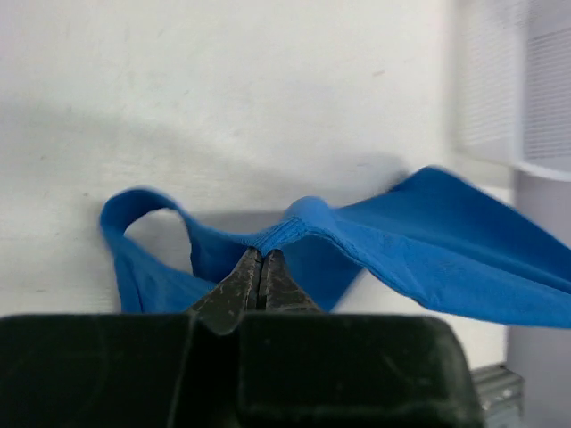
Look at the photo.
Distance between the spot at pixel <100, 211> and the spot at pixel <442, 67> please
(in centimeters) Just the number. 57.2
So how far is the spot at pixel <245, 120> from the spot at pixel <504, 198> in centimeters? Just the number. 56.5
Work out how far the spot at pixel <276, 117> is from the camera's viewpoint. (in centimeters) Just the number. 42.9
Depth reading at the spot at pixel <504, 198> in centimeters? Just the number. 68.7
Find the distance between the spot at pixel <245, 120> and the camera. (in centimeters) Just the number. 40.9
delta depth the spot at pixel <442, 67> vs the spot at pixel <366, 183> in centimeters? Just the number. 8.3
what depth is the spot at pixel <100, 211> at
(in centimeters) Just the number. 33.5
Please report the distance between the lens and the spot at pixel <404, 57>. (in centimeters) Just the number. 54.1
